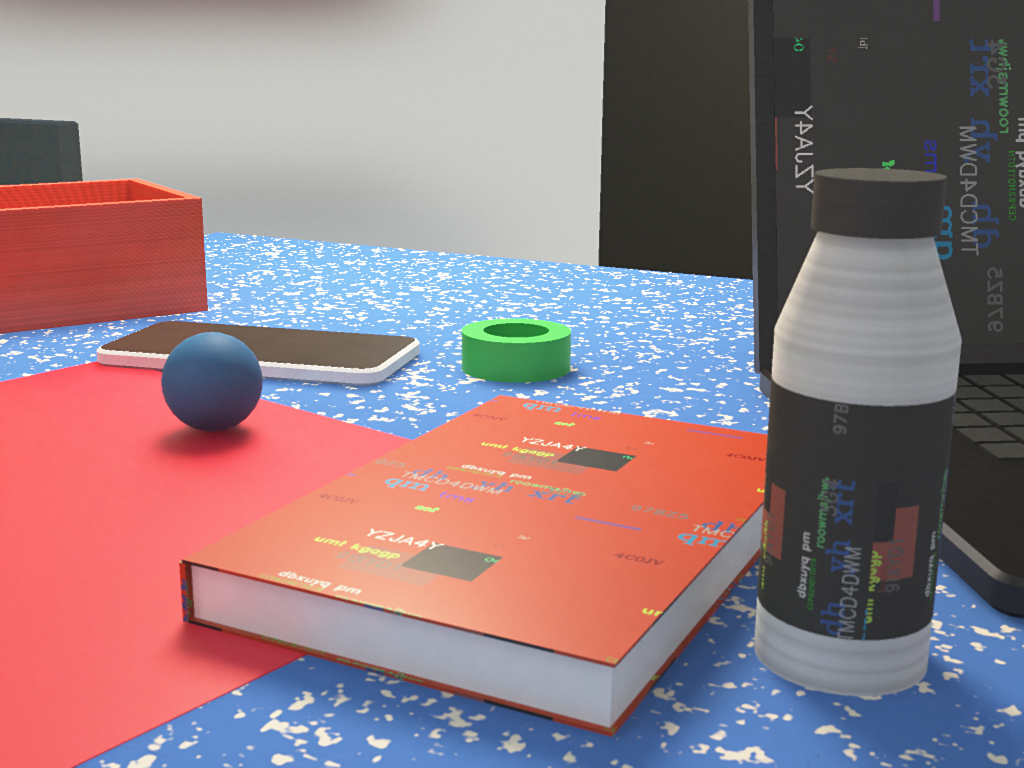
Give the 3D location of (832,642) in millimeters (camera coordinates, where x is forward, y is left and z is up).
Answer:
(306, -78, -63)

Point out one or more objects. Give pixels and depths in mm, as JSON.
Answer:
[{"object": "phone", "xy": [275, 351], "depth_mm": 606}]

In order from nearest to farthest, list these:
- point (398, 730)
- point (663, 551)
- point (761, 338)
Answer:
point (398, 730), point (663, 551), point (761, 338)

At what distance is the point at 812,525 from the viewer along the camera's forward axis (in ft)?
0.991

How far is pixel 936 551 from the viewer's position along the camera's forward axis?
30.9cm

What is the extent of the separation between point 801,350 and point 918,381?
27 millimetres

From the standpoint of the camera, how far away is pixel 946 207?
1.900 feet

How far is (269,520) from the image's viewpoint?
0.366 metres

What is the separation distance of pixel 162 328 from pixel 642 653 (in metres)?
0.417

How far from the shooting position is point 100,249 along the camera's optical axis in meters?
0.694

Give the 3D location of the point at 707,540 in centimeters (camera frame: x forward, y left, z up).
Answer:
(35.5, -5.5, -4.4)

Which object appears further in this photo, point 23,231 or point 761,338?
point 23,231

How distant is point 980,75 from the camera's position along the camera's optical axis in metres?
0.581

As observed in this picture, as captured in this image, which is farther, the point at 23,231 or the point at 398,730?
the point at 23,231

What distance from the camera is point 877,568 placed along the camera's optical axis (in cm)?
30.0

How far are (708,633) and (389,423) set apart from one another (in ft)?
0.710

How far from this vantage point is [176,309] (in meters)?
0.725

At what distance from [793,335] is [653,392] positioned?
0.275m
